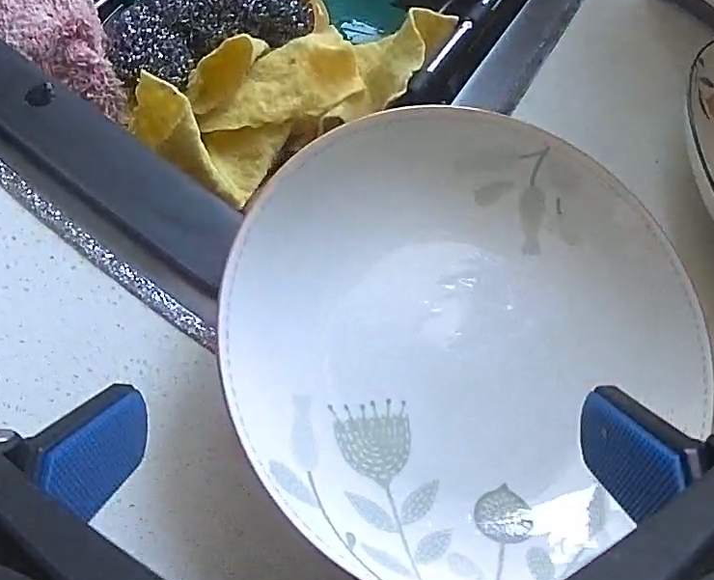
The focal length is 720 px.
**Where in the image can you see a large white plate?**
(464, 336)

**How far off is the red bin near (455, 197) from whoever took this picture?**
red bin not visible

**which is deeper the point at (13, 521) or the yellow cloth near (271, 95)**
the yellow cloth near (271, 95)

